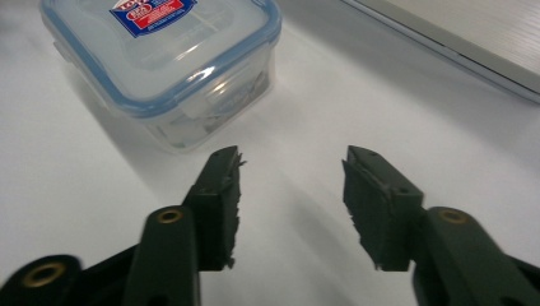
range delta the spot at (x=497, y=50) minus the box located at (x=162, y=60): 3.3 cm.
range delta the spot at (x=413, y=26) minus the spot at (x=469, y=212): 4.6 cm.
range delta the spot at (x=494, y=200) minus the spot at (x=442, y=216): 7.1 cm.
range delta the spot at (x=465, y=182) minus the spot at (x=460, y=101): -2.2 cm.
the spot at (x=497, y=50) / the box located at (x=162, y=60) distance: 18.5 cm.
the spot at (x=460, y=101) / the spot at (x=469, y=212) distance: 6.9 cm.
